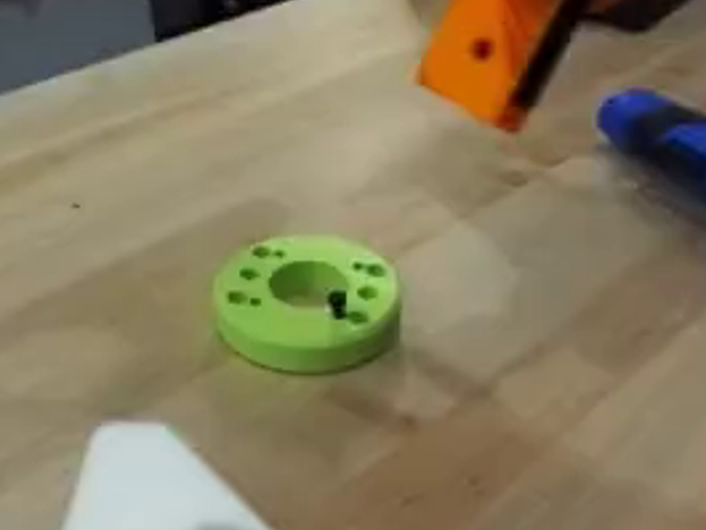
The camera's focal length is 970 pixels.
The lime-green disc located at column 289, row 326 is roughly 8.6cm across.
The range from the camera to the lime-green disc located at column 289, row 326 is 43.7cm.
